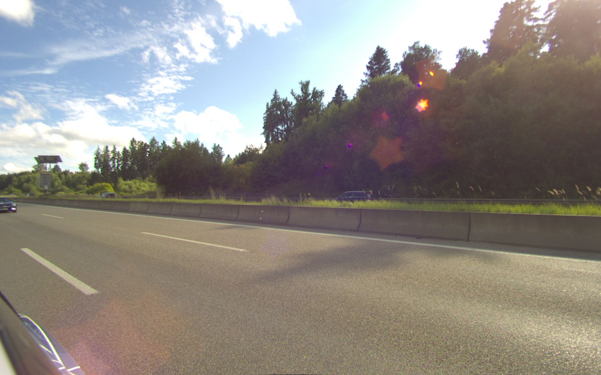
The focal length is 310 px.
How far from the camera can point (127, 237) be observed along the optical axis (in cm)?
1084

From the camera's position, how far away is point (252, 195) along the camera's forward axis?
1987 inches

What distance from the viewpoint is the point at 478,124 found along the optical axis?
27.4 metres

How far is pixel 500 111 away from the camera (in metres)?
25.5

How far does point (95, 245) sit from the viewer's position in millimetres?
9061

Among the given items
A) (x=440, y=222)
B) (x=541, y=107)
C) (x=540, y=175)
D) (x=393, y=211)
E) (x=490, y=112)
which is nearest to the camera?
(x=440, y=222)

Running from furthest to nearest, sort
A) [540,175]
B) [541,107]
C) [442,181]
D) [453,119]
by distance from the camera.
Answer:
[442,181] → [453,119] → [540,175] → [541,107]

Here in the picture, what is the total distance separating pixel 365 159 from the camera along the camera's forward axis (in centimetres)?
3699

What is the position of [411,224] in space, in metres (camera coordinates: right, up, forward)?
(3.68, -1.19, 9.90)

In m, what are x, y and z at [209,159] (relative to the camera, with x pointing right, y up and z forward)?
(-17.08, 5.15, 62.00)

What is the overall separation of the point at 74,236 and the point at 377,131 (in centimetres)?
3000

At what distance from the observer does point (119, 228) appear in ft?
44.2

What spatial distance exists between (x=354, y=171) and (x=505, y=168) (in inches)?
646

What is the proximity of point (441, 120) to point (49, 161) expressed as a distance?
55084mm

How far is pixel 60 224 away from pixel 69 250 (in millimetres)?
9165

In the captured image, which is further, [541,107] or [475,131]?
[475,131]

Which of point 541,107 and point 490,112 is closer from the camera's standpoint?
point 541,107

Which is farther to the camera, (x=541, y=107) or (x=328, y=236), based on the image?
(x=541, y=107)

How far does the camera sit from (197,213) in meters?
18.2

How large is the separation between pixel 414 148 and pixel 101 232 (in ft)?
88.9

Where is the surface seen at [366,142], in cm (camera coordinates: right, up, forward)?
(736, 448, 3252)

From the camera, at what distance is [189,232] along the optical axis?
1157 cm

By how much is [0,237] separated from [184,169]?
49700 millimetres
